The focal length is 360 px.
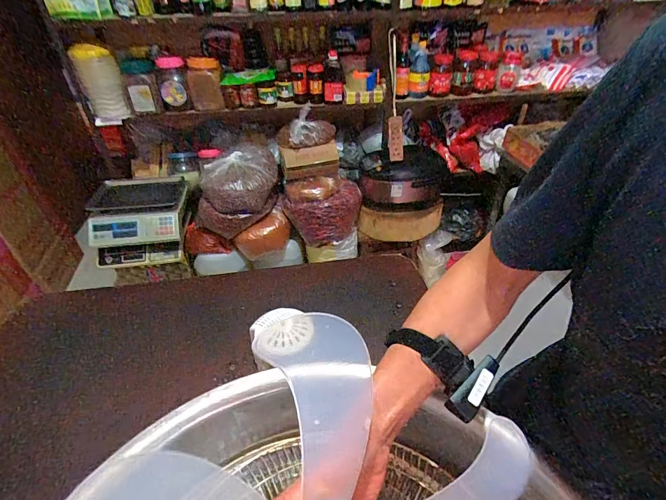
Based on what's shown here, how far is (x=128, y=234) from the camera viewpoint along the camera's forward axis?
1.31m

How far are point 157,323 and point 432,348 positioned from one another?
631 mm

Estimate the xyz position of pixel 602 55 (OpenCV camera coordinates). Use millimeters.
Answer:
(1083, -784, 1460)

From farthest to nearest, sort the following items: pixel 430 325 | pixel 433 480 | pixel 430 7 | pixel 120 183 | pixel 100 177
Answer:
pixel 100 177 → pixel 120 183 → pixel 430 7 → pixel 433 480 → pixel 430 325

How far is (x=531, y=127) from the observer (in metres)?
1.36

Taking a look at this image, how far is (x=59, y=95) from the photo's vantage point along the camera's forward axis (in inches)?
52.22

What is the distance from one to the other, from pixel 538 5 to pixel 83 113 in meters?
1.70

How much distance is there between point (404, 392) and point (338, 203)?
106.8 centimetres

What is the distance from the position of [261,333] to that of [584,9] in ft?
5.11

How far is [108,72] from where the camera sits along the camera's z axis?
127.9 centimetres

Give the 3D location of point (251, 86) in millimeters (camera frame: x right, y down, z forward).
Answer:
(-293, -591, 1312)

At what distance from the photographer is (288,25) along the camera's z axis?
1.39 meters

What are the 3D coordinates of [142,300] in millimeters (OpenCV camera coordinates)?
(-414, 110, 789)

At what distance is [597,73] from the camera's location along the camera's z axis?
145.9 centimetres

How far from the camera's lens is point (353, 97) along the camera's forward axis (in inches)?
56.06

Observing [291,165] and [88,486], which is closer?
[88,486]

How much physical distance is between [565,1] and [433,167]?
2.338 feet

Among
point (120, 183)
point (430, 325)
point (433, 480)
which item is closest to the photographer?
point (430, 325)

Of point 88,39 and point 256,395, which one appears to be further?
point 88,39

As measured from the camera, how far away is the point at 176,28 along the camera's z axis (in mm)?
1284

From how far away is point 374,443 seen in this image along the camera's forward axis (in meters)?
0.35

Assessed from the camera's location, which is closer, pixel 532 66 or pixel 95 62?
pixel 95 62

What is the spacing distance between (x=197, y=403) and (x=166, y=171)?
137.9cm
